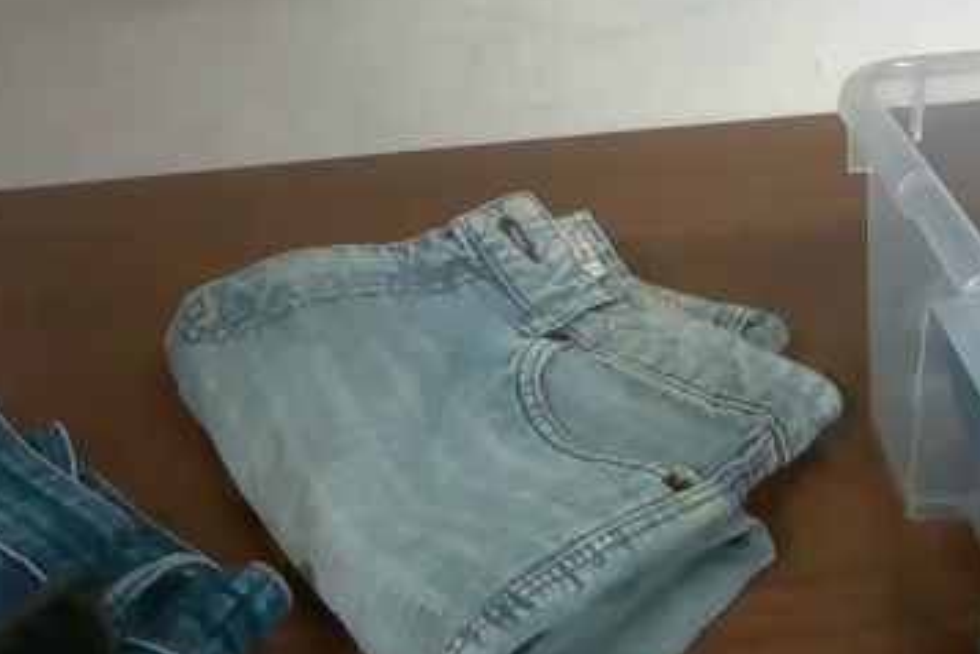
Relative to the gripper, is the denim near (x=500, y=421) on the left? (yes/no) Yes.
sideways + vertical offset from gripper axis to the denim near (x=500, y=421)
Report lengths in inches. Left by 0.8 inches; down by 4.5 inches.
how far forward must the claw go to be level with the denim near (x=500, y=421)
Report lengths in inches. About 8.2 inches.
